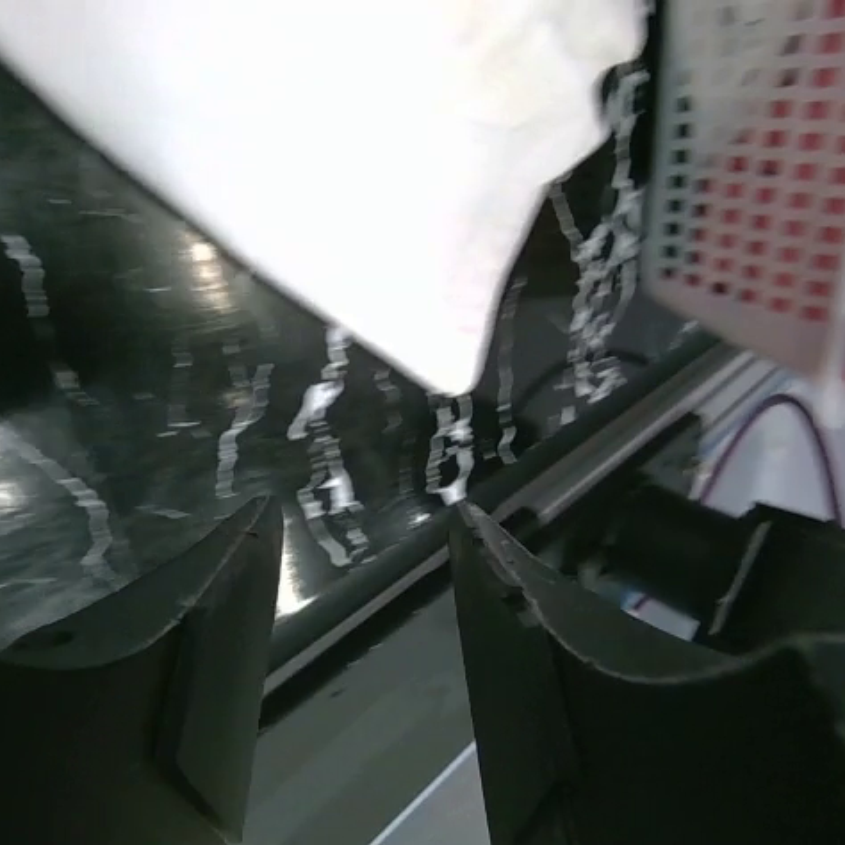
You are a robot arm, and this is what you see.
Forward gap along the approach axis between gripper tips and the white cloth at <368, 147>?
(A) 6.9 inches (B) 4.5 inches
(B)
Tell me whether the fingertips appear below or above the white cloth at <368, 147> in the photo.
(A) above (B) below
(B)
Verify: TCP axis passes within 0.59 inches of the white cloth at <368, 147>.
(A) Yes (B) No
(B)
